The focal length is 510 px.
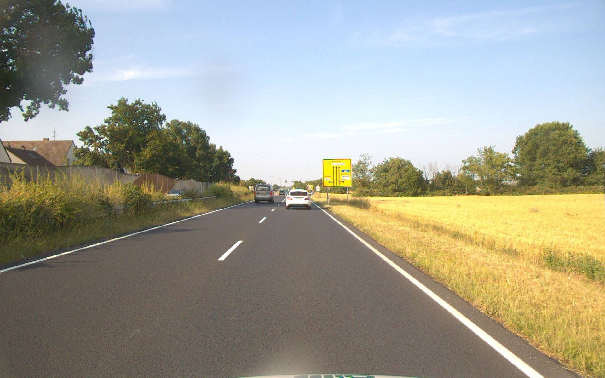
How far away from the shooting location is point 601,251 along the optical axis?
46.3ft

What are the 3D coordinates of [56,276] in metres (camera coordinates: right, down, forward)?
(-4.24, 1.46, 8.60)

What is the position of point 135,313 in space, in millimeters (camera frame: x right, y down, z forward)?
(-2110, 1497, 6241)

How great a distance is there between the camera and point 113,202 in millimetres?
20444

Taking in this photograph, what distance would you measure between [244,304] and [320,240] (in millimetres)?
8718

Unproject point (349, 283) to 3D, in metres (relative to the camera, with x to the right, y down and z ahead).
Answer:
(0.69, 1.51, 8.30)

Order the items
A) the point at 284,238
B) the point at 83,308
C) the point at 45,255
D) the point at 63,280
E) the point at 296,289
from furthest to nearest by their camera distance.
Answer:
the point at 284,238 > the point at 45,255 > the point at 63,280 > the point at 296,289 > the point at 83,308

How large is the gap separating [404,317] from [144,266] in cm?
585

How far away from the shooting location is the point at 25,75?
3437 centimetres

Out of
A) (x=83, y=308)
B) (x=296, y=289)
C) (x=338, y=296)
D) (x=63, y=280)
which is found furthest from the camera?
(x=63, y=280)

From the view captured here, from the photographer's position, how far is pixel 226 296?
730 cm

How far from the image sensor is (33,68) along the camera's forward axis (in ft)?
112

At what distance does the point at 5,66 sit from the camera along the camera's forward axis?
1498 inches

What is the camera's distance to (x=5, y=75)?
37.1 meters

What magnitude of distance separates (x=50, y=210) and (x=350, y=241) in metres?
8.61

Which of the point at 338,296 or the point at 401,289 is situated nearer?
the point at 338,296

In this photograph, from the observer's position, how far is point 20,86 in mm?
34082

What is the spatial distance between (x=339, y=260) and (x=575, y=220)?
2009cm

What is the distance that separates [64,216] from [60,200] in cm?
47

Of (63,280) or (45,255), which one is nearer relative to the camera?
(63,280)

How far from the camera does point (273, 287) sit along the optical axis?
26.0 ft

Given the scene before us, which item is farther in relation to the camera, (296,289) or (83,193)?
(83,193)

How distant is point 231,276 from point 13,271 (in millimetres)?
3942
